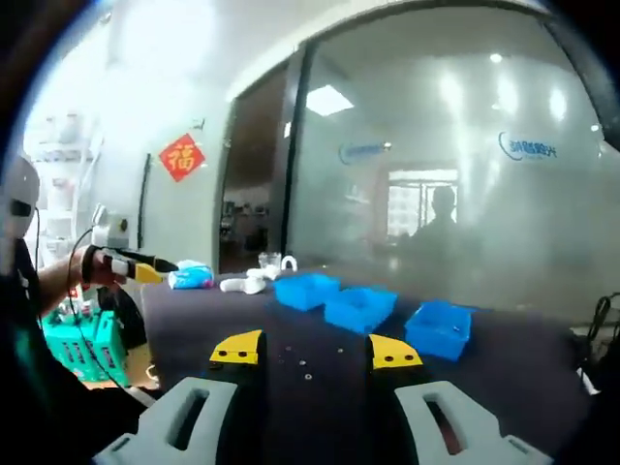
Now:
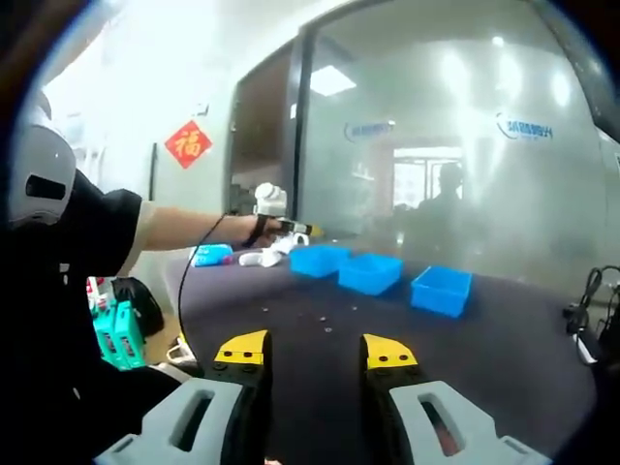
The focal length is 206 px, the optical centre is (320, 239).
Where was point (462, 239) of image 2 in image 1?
[459, 266]
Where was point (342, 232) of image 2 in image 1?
[334, 256]
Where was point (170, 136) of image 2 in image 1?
[165, 148]
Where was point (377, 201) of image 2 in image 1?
[370, 225]
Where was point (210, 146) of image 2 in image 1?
[204, 161]
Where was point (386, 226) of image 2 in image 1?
[379, 251]
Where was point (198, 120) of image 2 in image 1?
[193, 134]
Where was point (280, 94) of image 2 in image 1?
[276, 112]
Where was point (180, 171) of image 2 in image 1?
[172, 185]
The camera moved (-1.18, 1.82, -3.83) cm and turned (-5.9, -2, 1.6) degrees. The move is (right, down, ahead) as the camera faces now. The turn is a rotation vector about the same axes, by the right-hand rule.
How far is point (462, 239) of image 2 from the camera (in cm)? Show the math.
Match in image 1: (459, 266)
Lens distortion: too large to triangulate
Depth by eye: about 57.1 cm
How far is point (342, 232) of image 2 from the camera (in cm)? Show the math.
Match in image 1: (334, 256)
Lens distortion: small
Corrected for the turn = (334, 256) rotated by (5.9, 2, -1.6) degrees = (341, 234)
Disparity in y = 234 - 232 = 2 px, too small to triangulate
Depth by eye: about 91.5 cm
